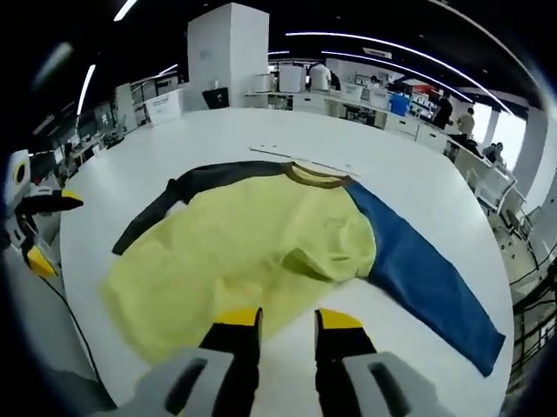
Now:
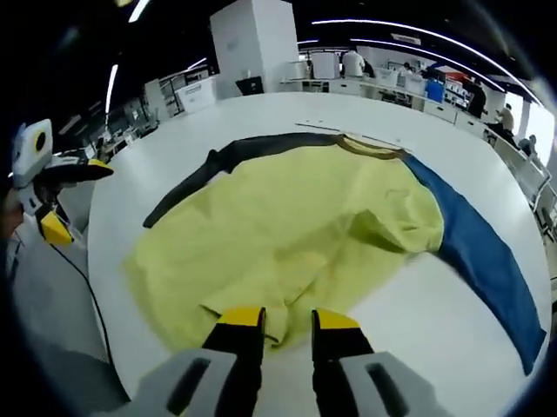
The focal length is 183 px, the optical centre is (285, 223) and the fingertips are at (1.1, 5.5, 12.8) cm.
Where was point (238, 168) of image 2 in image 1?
[194, 201]
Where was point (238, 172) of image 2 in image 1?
[193, 205]
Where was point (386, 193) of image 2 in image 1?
[325, 223]
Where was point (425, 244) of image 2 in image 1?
[354, 272]
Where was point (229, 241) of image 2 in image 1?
[186, 271]
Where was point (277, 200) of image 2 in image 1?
[225, 233]
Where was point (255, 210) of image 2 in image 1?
[206, 242]
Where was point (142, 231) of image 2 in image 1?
[113, 258]
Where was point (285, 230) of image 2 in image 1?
[231, 261]
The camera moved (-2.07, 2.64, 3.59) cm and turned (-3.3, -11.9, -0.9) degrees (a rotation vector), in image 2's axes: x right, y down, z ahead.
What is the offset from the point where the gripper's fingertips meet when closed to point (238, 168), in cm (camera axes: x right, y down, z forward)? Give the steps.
In image 1: (194, 201)
Lens distortion: small
With the camera's turn undone = (194, 201) rotated by (3.3, 11.9, 0.9) degrees = (237, 191)
Disparity in y = 191 - 168 = 23 px
Pixels from centre = 191 - 223 = -32 px
Depth = (focal length · move down - pixels from centre · move ahead) / disparity = (183 · 2.64 - (-32) · 3.59) / 23 = (483.12 - (-114.88)) / 23 = 598 / 23 = 26.0 cm
Right of the camera ≈ -7.0 cm
Down from the camera ≈ -8.2 cm
From the fingertips = (right, down, depth) - fingertips = (-7.0, -8.2, 26.0) - (1.1, 5.5, 12.8) = (-8.1, -13.7, 13.2) cm
Would the fingertips close on that exact spot? no
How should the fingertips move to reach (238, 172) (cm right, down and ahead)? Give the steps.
In image 1: (193, 205)
Lens distortion: small
With the camera's turn undone = (193, 205) rotated by (3.3, 11.9, 0.9) degrees = (237, 195)
Disparity in y = 195 - 172 = 23 px
Pixels from centre = 195 - 223 = -28 px
Depth = (focal length · move down - pixels from centre · move ahead) / disparity = (183 · 2.64 - (-28) · 3.59) / 23 = (483.12 - (-100.52)) / 23 = 583.64 / 23 = 25.4 cm
Right of the camera ≈ -7.0 cm
Down from the camera ≈ -7.4 cm
From the fingertips = (right, down, depth) - fingertips = (-7.0, -7.4, 25.4) - (1.1, 5.5, 12.8) = (-8.1, -12.9, 12.6) cm
Would the fingertips close on that exact spot? no
